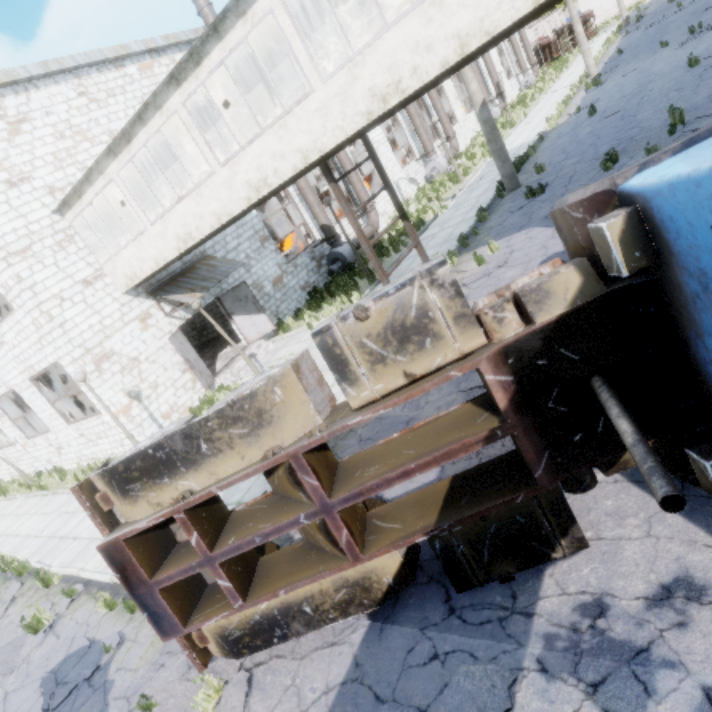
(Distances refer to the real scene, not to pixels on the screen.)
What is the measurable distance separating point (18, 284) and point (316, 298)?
1090 centimetres

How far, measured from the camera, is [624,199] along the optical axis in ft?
13.8

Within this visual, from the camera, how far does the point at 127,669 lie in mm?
6750

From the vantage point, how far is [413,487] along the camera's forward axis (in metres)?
7.35

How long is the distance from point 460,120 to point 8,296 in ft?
118

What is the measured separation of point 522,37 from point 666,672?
63.3m

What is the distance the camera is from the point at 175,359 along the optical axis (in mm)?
17030

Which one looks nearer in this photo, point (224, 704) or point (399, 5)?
point (224, 704)

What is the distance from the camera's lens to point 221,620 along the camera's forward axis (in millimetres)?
5588

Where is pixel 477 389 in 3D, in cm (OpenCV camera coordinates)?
(199, 61, 890)

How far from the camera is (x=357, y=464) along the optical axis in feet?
18.1

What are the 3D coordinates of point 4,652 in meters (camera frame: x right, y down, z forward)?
(-6.87, 5.77, 8.75)

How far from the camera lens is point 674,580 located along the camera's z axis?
177 inches

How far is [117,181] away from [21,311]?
191 inches

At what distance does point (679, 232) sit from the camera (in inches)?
143

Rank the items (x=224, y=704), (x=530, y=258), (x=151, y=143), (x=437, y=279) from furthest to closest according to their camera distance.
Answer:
(x=151, y=143) > (x=530, y=258) > (x=224, y=704) > (x=437, y=279)

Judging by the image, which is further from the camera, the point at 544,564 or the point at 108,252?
the point at 108,252

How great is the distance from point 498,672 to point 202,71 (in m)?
11.6

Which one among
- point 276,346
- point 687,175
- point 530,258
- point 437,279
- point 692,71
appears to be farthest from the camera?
point 692,71

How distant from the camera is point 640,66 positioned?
29.3m

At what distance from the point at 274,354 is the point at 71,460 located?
9.47m

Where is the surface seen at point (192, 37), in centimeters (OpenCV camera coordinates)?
(-658, -1245, 2096)

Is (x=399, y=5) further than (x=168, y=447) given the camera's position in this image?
Yes
